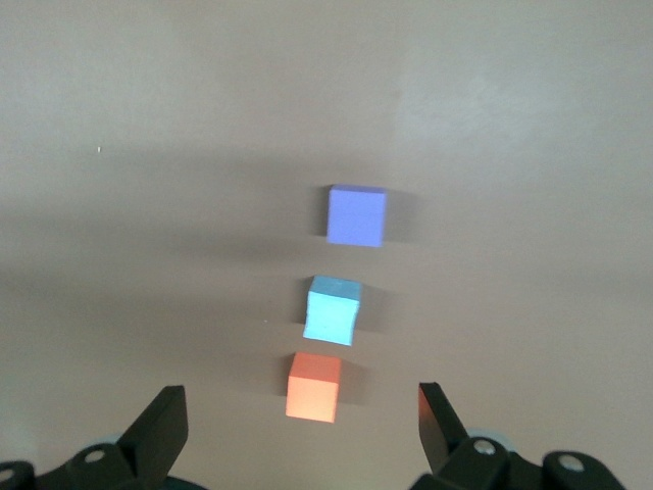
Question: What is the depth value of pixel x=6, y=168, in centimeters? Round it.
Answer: 52

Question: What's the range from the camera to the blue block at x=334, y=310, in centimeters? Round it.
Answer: 47

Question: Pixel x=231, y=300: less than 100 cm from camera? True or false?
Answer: True.

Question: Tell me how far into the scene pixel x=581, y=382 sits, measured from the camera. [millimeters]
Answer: 515

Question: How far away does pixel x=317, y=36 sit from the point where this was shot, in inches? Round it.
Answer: 17

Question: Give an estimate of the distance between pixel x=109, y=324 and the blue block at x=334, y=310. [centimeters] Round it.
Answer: 34

